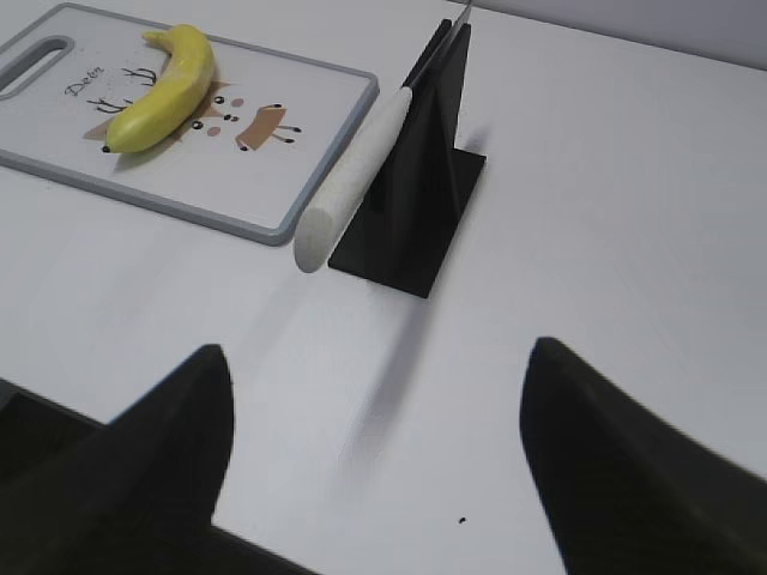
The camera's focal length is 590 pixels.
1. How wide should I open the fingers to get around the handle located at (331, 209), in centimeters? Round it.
2 centimeters
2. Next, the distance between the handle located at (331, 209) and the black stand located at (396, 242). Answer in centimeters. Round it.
14 centimeters
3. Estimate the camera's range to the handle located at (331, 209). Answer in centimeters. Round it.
26 centimeters
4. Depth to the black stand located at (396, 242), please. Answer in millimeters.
398 millimeters
